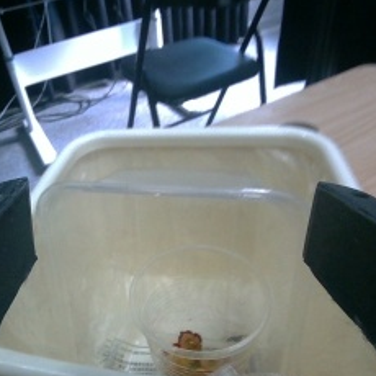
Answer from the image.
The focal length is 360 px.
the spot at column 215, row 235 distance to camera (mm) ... 234
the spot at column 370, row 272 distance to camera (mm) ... 82
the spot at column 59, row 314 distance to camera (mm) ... 197
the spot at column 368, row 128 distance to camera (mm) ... 487
